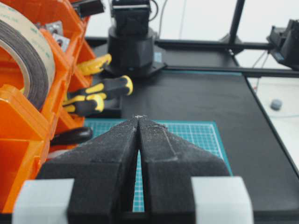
closest to cam between the point at (167, 72) and the yellow cutter at pixel (95, 64)?
a: the point at (167, 72) b: the yellow cutter at pixel (95, 64)
b
Kindly provide the distance between the point at (265, 133) and the yellow cutter at pixel (95, 64).
a: 0.648 m b: 0.386 m
b
Which is closer to the camera if you compare the point at (187, 182) and the point at (265, 133)?
a: the point at (187, 182) b: the point at (265, 133)
a
Given 0.5 m, is the point at (146, 22) nearer the camera than that?
a: Yes b: No
b
